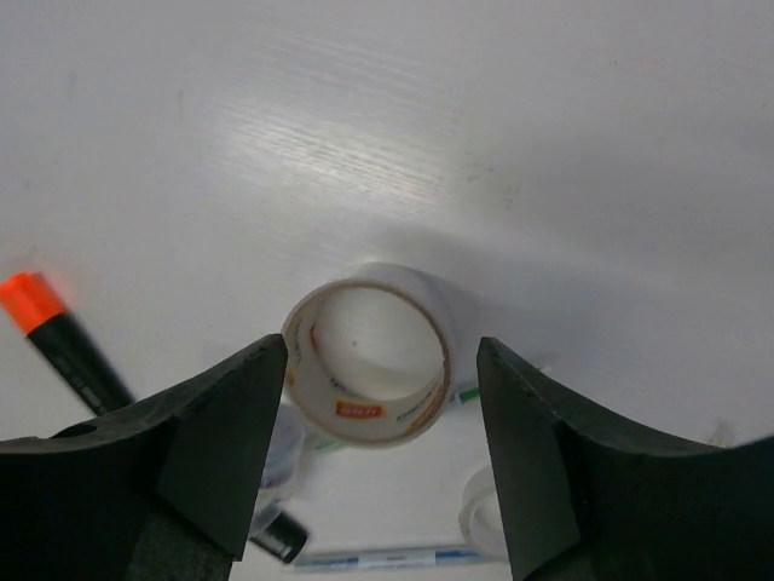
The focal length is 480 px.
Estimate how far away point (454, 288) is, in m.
0.252
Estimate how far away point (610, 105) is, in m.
0.224
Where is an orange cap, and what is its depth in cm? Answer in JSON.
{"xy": [28, 299], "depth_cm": 27.6}
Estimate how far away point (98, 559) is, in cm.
6.5
